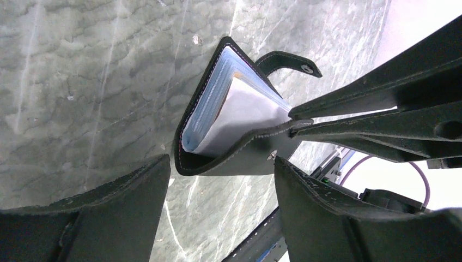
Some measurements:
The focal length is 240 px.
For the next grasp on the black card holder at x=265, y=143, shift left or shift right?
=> right
